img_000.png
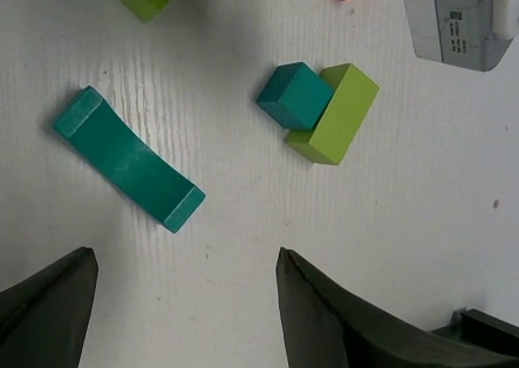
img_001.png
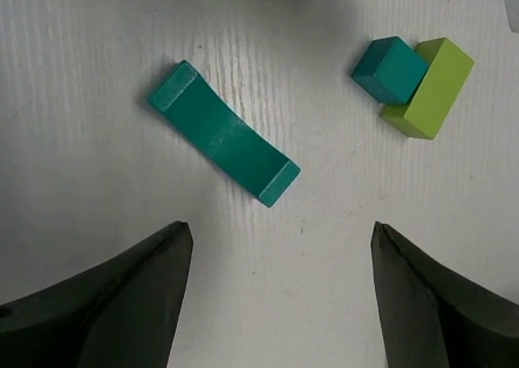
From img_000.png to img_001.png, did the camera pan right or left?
left
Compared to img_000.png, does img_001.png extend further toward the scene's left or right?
left
